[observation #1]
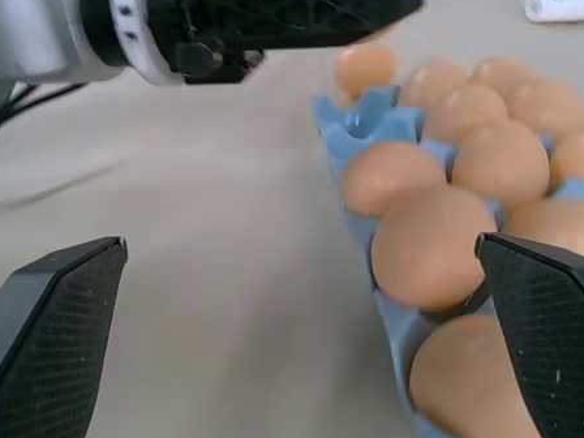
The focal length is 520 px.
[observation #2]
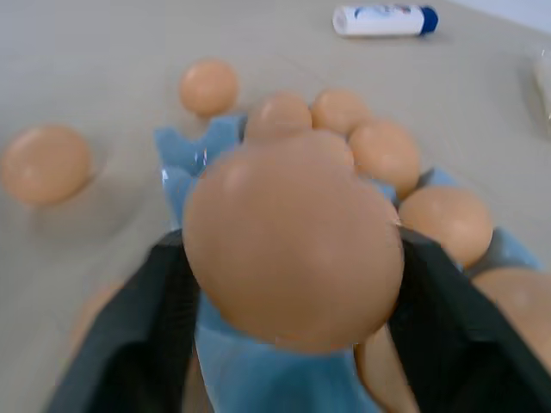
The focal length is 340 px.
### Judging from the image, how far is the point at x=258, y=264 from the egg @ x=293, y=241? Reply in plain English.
The 3D distance between the point at x=258, y=264 and the egg @ x=293, y=241 comes to 0.3 inches.

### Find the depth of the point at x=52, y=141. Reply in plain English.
From where the picture was taken, the point at x=52, y=141 is about 7.3 inches away.

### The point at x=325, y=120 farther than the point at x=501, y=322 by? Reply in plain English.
Along the optical axis, the point at x=325, y=120 is offset behind the point at x=501, y=322 by 5.9 inches.

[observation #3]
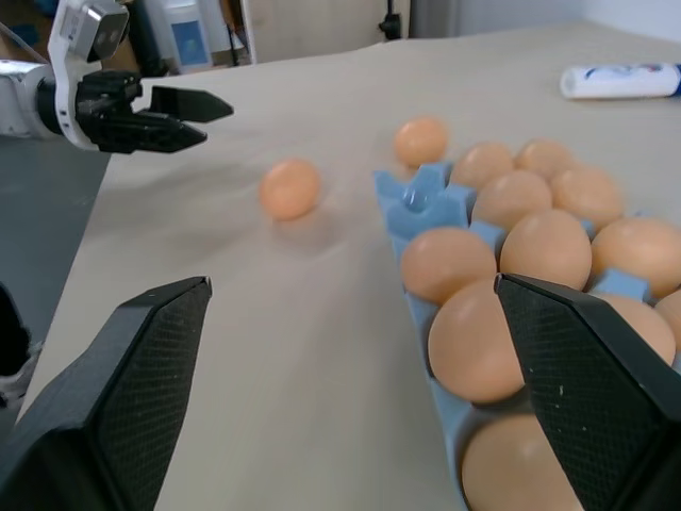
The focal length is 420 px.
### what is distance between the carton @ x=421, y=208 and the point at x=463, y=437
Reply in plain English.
Between the carton @ x=421, y=208 and the point at x=463, y=437, the distance is 6.6 inches.

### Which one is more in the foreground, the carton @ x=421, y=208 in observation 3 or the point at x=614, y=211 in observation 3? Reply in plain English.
Out of the carton @ x=421, y=208 in observation 3 and the point at x=614, y=211 in observation 3, closest to the camera is the point at x=614, y=211 in observation 3.

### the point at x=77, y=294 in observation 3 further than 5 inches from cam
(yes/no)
yes

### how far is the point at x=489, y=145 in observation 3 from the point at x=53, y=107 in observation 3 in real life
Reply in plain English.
The point at x=489, y=145 in observation 3 lies at a distance from the point at x=53, y=107 in observation 3 of about 12.9 inches.

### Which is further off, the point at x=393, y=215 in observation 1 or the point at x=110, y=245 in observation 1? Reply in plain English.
Between the point at x=393, y=215 in observation 1 and the point at x=110, y=245 in observation 1, the one lying at greater depth is the point at x=393, y=215 in observation 1.

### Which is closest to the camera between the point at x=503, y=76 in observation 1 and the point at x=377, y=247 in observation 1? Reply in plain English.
Depth-wise, of the point at x=503, y=76 in observation 1 and the point at x=377, y=247 in observation 1, the nearer is the point at x=377, y=247 in observation 1.

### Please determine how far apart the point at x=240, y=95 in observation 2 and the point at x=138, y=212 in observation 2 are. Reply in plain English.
A string stretched from the point at x=240, y=95 in observation 2 to the point at x=138, y=212 in observation 2 would measure 5.9 inches.

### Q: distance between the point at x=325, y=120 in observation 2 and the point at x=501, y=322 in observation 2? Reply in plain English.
The Euclidean distance from the point at x=325, y=120 in observation 2 to the point at x=501, y=322 in observation 2 measures 6.6 inches.

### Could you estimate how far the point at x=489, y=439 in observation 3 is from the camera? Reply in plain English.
Looking through the camera, the point at x=489, y=439 in observation 3 is about 5.4 inches away.

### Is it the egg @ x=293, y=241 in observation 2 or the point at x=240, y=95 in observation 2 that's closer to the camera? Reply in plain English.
Weighing the egg @ x=293, y=241 in observation 2 against the point at x=240, y=95 in observation 2 for camera distance, the nearer is the egg @ x=293, y=241 in observation 2.

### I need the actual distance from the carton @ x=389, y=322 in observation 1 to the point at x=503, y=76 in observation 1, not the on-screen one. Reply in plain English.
The vector from the carton @ x=389, y=322 in observation 1 to the point at x=503, y=76 in observation 1 has a length of 7.8 inches.

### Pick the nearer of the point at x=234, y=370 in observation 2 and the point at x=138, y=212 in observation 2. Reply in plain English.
Comparing the point at x=234, y=370 in observation 2 with the point at x=138, y=212 in observation 2, the nearer to the camera is the point at x=234, y=370 in observation 2.

